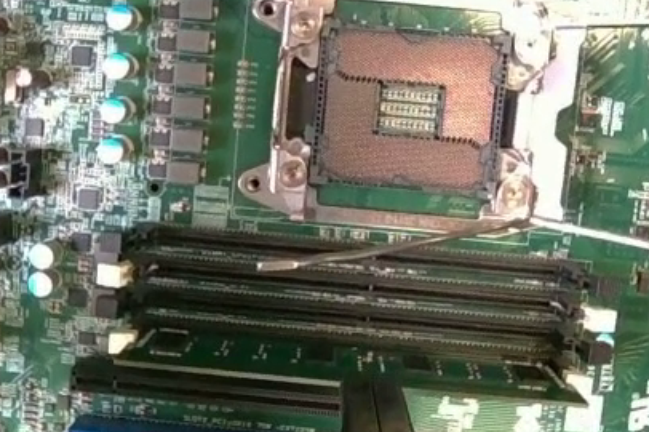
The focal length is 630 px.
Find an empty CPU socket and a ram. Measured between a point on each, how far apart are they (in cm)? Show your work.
Empty CPU socket: at (406, 111), depth ≈ 20.1 cm
Ram: at (285, 357), depth ≈ 19.0 cm
Gap across the image ≈ 8.4 cm
Depth gap = 20.1 − 19.0 = 1.1 cm
Straight-line distance = √(gap across the image² + depth gap²) = √(8.4² + 1.1²) = 8.5 cm
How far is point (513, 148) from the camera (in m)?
0.199
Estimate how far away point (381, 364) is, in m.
0.192
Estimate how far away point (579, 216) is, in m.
0.203
